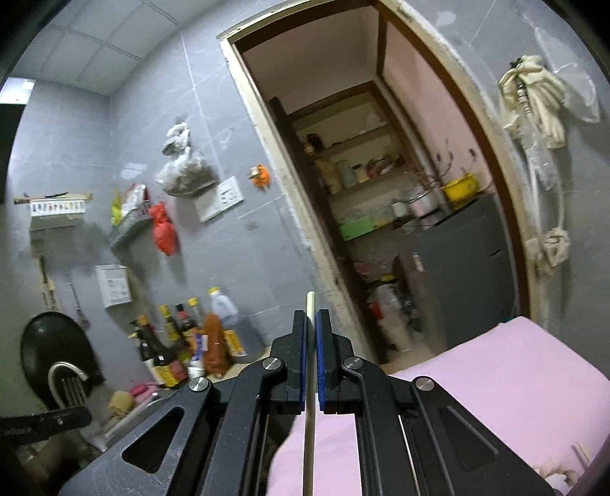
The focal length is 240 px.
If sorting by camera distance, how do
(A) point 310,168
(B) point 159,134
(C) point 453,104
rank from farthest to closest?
(A) point 310,168 → (C) point 453,104 → (B) point 159,134

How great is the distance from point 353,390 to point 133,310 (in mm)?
993

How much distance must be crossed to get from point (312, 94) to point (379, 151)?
0.784 meters

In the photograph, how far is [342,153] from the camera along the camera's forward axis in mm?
1893

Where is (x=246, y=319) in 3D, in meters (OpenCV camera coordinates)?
(-0.184, 0.190, 0.684)

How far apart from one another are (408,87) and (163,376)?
79.00 inches

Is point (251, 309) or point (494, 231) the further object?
point (494, 231)

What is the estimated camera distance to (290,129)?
1.486 metres

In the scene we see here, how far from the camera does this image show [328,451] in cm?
23.8

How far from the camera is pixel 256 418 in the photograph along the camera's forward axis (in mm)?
54

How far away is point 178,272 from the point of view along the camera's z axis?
0.782 metres

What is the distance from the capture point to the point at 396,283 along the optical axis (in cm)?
164.4

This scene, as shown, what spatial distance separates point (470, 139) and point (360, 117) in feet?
3.934

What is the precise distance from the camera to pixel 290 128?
148.8cm

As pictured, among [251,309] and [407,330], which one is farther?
[407,330]

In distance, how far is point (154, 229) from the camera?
69.7cm

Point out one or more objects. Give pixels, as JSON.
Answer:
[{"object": "pale chopstick", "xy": [309, 381]}]

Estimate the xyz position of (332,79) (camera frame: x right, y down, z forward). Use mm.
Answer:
(228, -1588, 1635)
